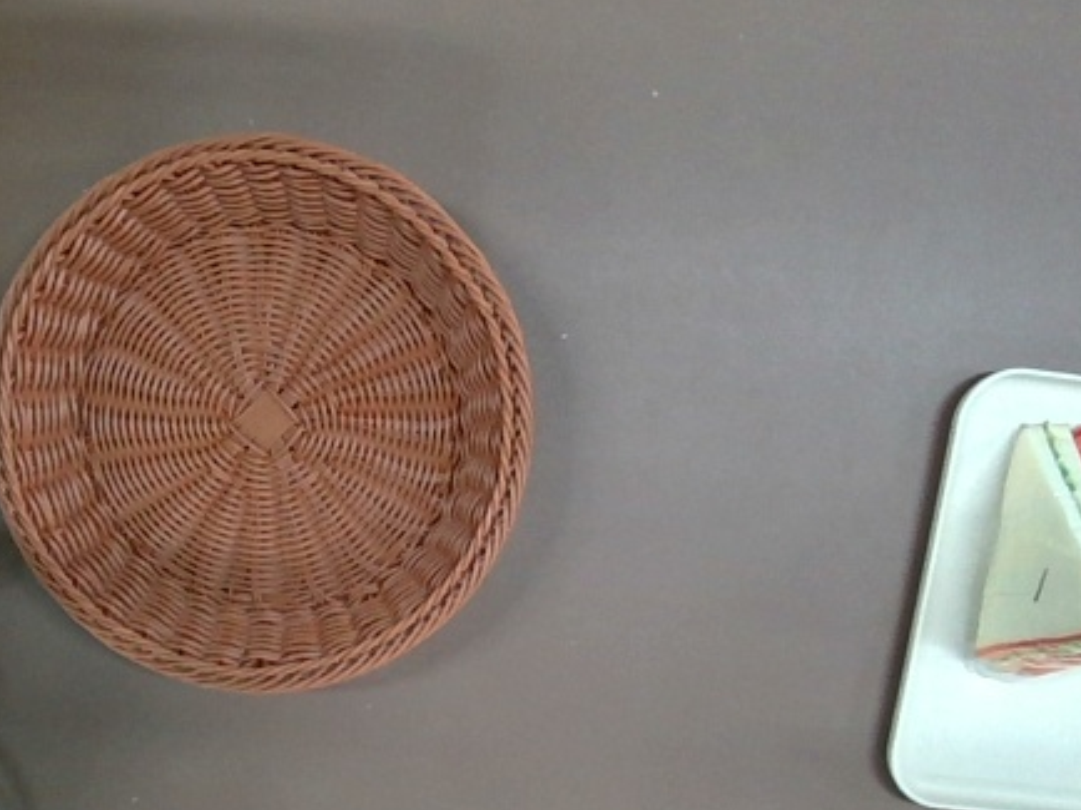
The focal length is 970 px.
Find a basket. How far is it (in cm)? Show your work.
Position in the image: (257, 382)
Edges: (259, 138), (259, 691)
Apparent span = 691 - 138 = 553 px
Actual span ~ 29.0 cm
Distance = focal length * actual span / apparent span = 970 * 29.0 / 553 = 50.9 cm
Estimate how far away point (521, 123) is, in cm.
54.0
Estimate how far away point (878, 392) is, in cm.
55.9
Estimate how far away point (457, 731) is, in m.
0.59
